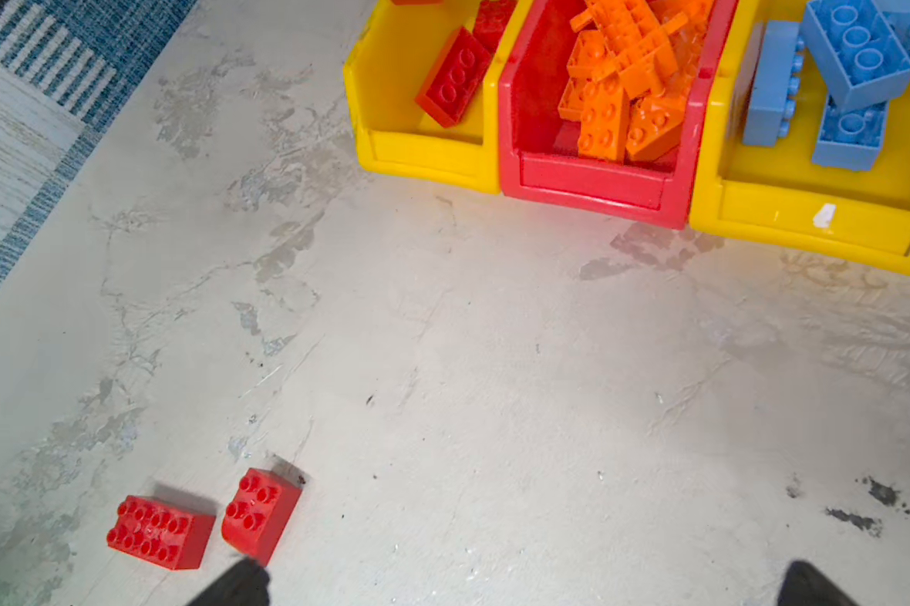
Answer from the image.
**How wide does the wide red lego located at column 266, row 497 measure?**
3.6 cm.

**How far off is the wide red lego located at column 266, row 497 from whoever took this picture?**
32.0 cm.

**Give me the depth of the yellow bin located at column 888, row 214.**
25.0 cm.

